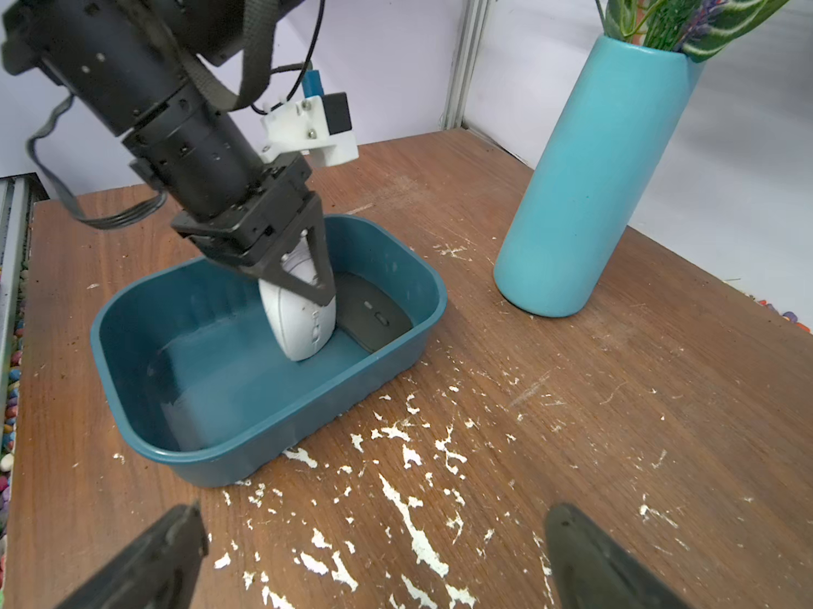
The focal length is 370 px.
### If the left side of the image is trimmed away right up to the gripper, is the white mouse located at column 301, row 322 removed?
yes

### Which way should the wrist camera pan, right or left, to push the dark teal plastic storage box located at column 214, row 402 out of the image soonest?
right

